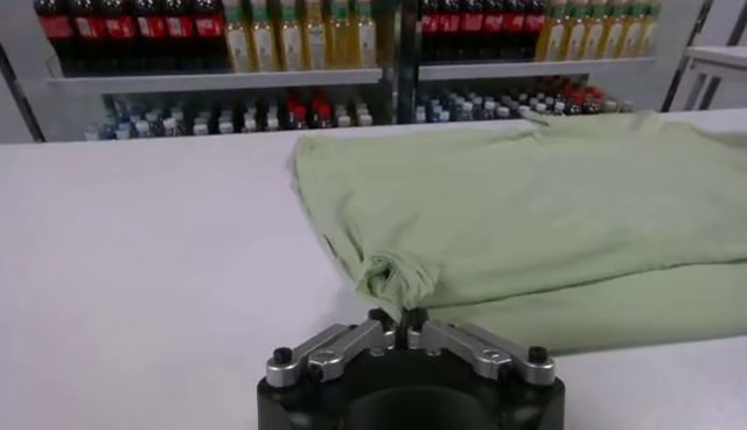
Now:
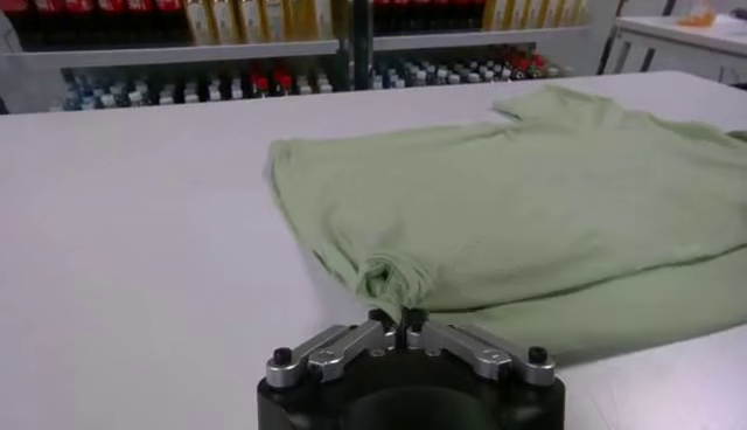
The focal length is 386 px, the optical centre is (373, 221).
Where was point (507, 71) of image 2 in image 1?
[560, 104]
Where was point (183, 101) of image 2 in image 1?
[217, 128]
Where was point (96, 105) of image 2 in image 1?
[130, 132]
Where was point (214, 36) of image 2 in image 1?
[253, 63]
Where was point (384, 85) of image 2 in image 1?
[427, 117]
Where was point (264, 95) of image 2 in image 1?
[300, 124]
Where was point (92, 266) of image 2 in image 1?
[44, 381]
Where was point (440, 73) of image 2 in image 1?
[488, 104]
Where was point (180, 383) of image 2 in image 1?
out of view
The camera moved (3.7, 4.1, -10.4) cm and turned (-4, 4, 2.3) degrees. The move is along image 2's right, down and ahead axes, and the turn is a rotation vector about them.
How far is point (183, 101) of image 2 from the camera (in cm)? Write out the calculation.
Match in image 1: (217, 128)
Lens distortion: small
Corrected for the turn = (217, 128) rotated by (4, -4, -2.3) degrees = (177, 103)
Shift in x = 177 - 183 = -6 px, too small to triangulate
Estimated depth: about 123.5 cm
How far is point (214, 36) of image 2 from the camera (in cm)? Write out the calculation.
Match in image 1: (253, 63)
Lens distortion: small
Corrected for the turn = (253, 63) rotated by (4, -4, -2.3) degrees = (211, 32)
Shift in y = 32 - 36 = -4 px, too small to triangulate
Estimated depth: about 113.4 cm
